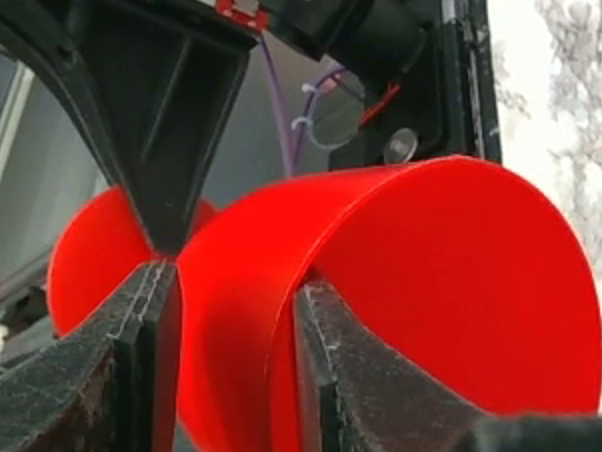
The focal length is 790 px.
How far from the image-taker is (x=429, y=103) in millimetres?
538

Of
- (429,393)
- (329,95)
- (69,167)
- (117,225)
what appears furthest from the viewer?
(69,167)

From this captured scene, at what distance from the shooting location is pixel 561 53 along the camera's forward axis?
478mm

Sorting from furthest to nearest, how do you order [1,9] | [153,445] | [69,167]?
[69,167]
[1,9]
[153,445]

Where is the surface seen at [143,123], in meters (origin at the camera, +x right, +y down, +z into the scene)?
(-0.057, -0.037, 0.277)

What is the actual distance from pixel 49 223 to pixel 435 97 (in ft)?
6.600

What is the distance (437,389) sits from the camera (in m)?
0.087

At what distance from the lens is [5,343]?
38.05 inches

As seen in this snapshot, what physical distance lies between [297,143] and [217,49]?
14.63 inches

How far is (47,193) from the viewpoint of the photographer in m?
2.385

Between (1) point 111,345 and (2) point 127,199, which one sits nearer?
(1) point 111,345

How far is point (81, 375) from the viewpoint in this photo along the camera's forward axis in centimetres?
8.9

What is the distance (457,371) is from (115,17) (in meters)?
0.168

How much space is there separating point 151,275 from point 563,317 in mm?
105

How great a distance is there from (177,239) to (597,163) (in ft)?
0.832

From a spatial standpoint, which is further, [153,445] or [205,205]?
[205,205]

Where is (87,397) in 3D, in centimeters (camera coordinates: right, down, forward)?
(-2.2, 1.8, 8.2)

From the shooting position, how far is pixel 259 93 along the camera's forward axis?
29.40 inches

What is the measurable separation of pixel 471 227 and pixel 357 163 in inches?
16.35

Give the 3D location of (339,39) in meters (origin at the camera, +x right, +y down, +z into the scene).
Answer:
(0.026, -0.129, 0.535)

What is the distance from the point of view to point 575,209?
16.81 inches

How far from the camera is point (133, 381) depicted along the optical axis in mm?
97

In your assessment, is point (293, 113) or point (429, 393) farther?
point (293, 113)
